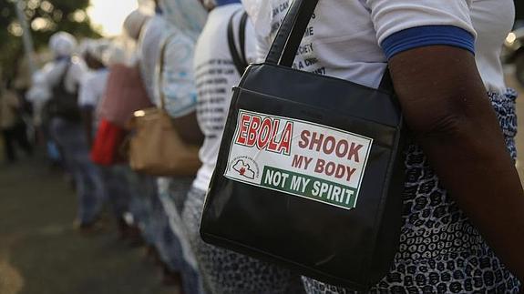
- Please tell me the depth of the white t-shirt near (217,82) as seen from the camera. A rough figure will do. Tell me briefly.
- In camera coordinates, the white t-shirt near (217,82) has a depth of 8 feet.
